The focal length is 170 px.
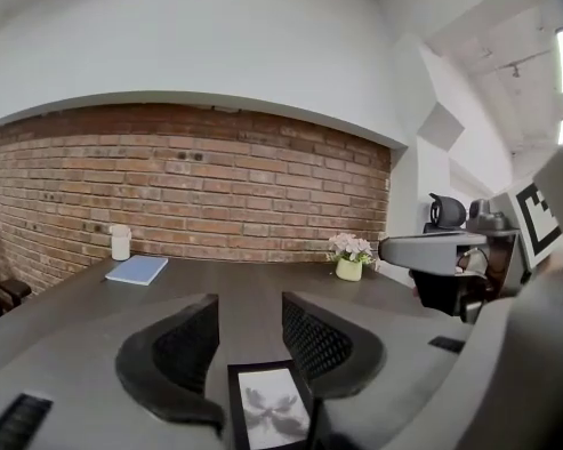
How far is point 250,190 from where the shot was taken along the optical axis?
28.85 inches

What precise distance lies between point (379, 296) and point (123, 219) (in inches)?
41.83

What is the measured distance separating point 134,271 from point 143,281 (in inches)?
3.46

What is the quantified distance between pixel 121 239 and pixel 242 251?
50.8 cm

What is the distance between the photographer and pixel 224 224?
715mm

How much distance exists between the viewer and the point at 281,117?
730 mm

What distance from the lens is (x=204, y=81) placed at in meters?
0.48

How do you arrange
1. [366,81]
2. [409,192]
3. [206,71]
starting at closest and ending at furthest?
1. [206,71]
2. [366,81]
3. [409,192]

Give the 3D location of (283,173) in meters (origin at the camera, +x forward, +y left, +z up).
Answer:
(0.771, -0.014, 0.238)

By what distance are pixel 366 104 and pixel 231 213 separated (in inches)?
33.37

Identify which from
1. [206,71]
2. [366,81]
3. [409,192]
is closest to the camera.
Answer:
[206,71]

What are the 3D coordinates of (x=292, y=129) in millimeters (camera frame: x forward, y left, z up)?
(756, -66, 455)

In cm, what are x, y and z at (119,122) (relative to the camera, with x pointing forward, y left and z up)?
(48.8, 72.8, 46.2)

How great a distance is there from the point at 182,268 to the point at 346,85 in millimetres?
1095

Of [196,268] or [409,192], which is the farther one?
[409,192]

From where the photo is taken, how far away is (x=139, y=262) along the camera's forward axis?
509mm

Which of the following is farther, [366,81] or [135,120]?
[366,81]

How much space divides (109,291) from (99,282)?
0.214ft

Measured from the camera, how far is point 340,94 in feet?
2.18

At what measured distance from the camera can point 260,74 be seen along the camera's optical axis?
1.775 feet

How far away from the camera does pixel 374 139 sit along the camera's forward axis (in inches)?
32.79

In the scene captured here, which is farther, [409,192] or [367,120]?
[409,192]

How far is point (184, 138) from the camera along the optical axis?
0.61 m
